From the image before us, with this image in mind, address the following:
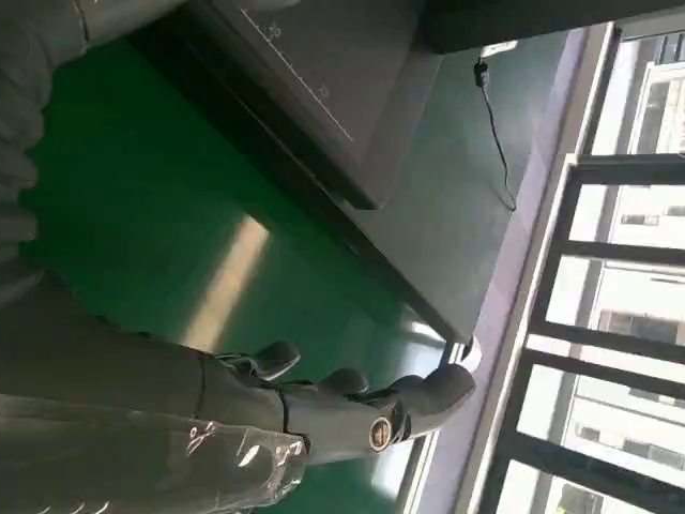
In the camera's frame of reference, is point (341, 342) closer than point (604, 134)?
Yes

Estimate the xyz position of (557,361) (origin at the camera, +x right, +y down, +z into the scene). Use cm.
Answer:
(95.7, 46.5, 203.1)

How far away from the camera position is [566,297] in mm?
2083

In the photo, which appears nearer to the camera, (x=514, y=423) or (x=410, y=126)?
(x=410, y=126)

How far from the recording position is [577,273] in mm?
2122

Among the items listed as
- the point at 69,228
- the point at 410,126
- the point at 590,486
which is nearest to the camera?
the point at 69,228

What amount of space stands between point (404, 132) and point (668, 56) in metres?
2.842

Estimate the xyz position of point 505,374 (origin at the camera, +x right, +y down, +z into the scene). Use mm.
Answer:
(678, 486, 1897)

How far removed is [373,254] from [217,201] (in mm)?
133

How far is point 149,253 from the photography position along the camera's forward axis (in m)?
0.280

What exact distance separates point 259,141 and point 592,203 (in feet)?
7.437

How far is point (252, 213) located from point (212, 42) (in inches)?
5.26

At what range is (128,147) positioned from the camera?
0.870 ft

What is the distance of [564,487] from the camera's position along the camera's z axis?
1789 mm

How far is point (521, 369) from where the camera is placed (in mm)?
2052

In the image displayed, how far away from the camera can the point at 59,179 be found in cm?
23.9

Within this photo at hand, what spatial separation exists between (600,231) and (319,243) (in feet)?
7.132

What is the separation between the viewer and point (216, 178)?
31.0cm

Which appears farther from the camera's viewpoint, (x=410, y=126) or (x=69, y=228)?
(x=410, y=126)

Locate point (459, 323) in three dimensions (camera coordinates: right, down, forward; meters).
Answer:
(0.126, 0.072, 0.494)

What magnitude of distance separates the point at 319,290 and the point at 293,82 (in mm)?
193

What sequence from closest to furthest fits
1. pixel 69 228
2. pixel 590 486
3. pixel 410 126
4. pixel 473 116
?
pixel 69 228 → pixel 410 126 → pixel 473 116 → pixel 590 486

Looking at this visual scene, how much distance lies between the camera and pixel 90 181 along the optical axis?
0.822 ft
